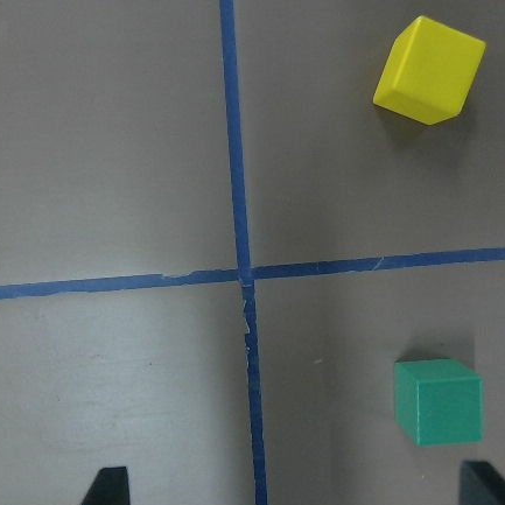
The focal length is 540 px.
In order to align with the yellow block at (433, 63), should the arm translate left or right? Answer in a sentence.
To line up with the yellow block at (433, 63), the gripper must shift right.
In order to align with the green block at (437, 391), should the arm translate left or right? Answer in a sentence.
To line up with the green block at (437, 391), the gripper must shift right.
What is the remaining forward travel for the fingers to reach the yellow block at (433, 63)? Answer in a sentence.
In the gripper's forward direction, the gap from the tips to the yellow block at (433, 63) measures 8.4 in.
Moving forward 10 in along where it's aimed, does the hand stay short of the green block at (437, 391)?
nope
